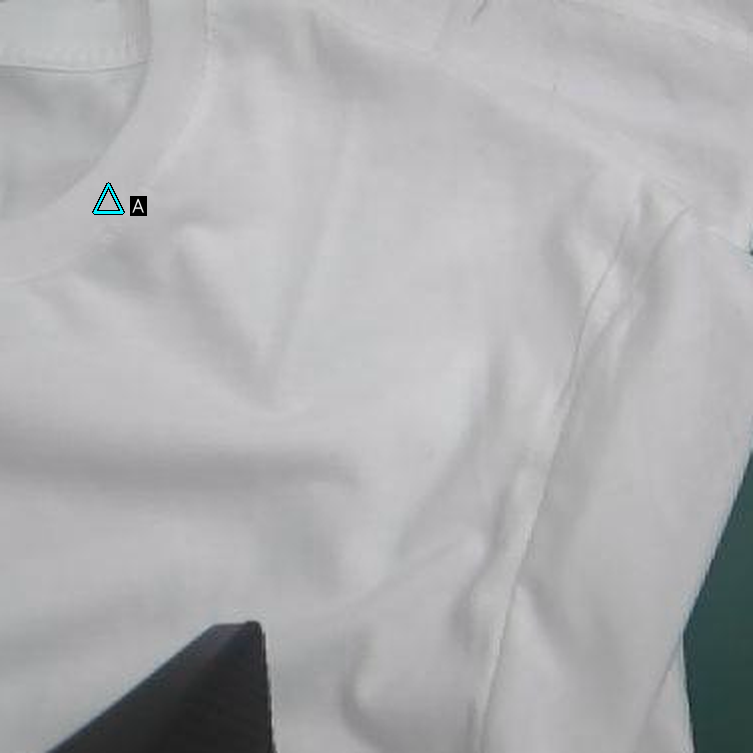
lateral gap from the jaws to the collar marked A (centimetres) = left by 13
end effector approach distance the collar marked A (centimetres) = 23
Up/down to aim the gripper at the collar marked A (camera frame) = up
